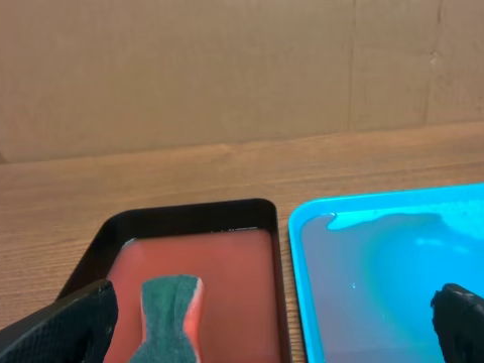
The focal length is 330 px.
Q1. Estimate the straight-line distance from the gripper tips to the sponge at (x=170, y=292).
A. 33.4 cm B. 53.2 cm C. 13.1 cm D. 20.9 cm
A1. D

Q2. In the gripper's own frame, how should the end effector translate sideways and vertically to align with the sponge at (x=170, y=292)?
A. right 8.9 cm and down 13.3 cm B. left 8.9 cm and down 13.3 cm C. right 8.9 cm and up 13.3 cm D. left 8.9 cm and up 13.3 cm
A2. B

